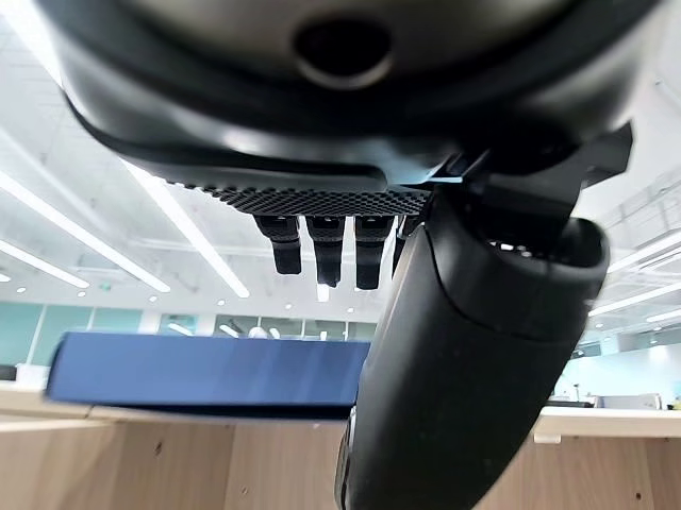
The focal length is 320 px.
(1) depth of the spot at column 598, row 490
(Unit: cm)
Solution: 42.0
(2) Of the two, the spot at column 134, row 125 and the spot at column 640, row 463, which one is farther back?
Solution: spot at column 640, row 463
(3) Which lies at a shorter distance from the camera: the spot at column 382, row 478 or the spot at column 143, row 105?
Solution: spot at column 143, row 105
